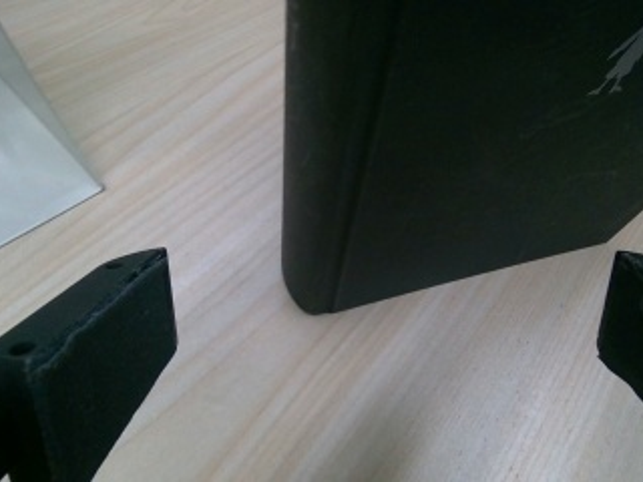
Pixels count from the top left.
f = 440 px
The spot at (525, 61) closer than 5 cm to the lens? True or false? false
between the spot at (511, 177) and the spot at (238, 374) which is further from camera the spot at (238, 374)
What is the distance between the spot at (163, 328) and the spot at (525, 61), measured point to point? about 9.2 cm
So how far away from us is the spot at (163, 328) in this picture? about 8.9 cm
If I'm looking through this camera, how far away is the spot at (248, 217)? about 19.1 cm
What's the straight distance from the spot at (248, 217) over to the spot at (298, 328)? about 5.5 cm
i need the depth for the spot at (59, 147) about 20.2 cm
